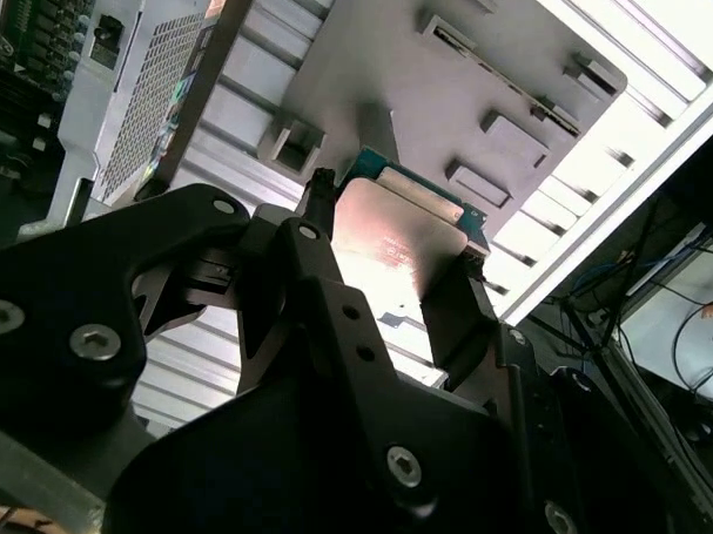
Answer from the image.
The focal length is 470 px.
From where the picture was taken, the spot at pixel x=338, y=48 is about 34 centimeters away.
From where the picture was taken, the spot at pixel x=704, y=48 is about 35 centimeters away.
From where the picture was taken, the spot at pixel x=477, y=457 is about 8 centimeters away.
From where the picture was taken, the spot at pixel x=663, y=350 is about 146 centimeters away.
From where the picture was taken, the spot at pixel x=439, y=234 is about 14 centimeters away.
